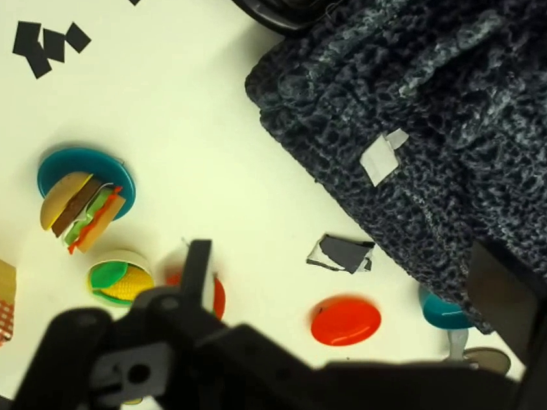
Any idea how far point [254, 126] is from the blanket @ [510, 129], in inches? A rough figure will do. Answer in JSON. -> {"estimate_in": 9}
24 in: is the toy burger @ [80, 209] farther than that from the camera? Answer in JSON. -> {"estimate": false}
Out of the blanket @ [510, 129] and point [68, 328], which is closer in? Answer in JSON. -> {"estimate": "point [68, 328]"}
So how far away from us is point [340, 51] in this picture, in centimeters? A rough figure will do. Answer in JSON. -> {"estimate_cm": 36}
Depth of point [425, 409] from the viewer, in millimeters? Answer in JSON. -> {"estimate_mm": 86}
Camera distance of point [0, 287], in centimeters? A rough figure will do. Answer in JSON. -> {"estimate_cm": 54}
